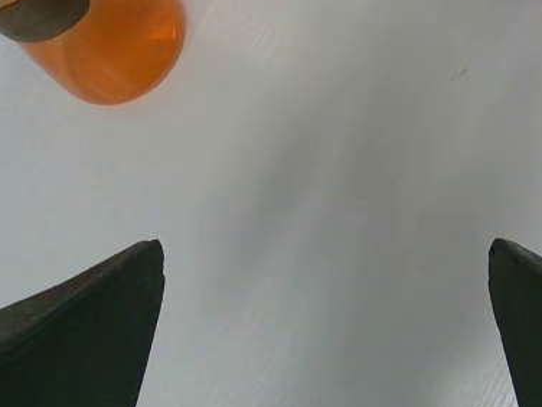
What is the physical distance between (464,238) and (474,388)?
74 millimetres

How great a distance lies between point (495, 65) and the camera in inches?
11.49

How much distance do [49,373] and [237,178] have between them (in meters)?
0.238

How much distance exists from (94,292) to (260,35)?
0.847 ft

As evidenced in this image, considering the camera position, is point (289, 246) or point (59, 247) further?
point (59, 247)

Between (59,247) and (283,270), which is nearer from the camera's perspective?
(283,270)

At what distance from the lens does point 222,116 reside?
33.7 cm

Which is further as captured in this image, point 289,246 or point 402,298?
point 289,246

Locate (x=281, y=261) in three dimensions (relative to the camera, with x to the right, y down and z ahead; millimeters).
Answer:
(6, 32, 311)

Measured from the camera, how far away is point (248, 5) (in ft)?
1.132

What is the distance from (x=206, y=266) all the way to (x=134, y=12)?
0.478ft

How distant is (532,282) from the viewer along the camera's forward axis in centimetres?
11.3

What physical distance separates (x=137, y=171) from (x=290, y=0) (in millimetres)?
138

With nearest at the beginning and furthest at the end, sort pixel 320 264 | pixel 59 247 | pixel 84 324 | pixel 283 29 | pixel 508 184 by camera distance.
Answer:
pixel 84 324 → pixel 508 184 → pixel 320 264 → pixel 283 29 → pixel 59 247

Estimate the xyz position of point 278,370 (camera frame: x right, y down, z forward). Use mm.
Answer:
(5, 88, 302)

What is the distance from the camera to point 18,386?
0.280 feet

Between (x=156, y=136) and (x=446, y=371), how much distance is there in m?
0.213

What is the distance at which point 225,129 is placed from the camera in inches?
13.20

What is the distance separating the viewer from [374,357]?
0.287 metres

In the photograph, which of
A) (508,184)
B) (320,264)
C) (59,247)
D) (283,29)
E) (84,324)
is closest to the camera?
(84,324)

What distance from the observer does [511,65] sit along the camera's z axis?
289 millimetres

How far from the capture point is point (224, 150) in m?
0.333

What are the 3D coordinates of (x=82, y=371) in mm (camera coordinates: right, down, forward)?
(-34, 30, 106)
